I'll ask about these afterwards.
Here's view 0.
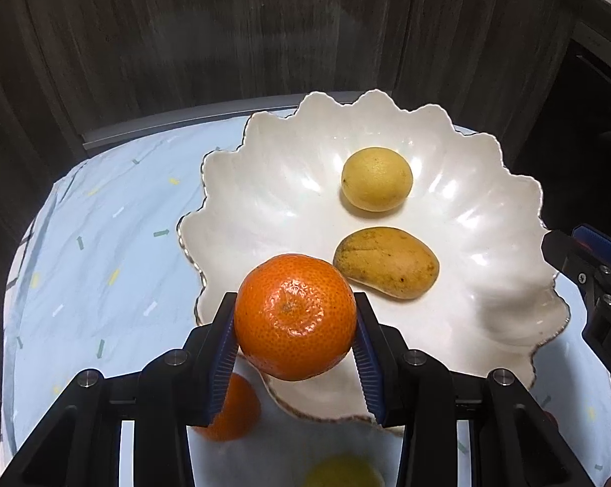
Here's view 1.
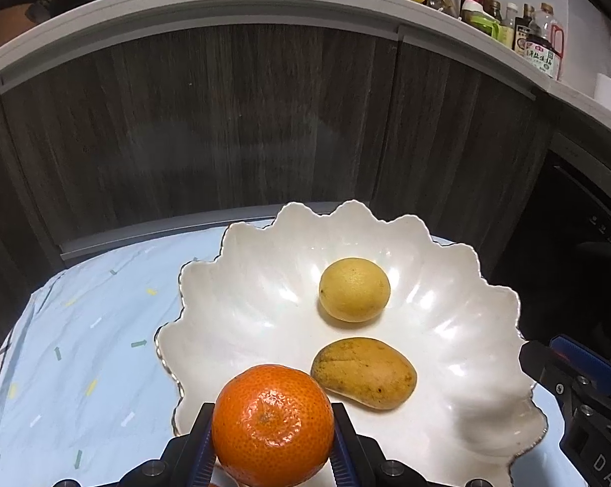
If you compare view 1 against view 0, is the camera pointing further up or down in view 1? up
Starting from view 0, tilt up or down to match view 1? up
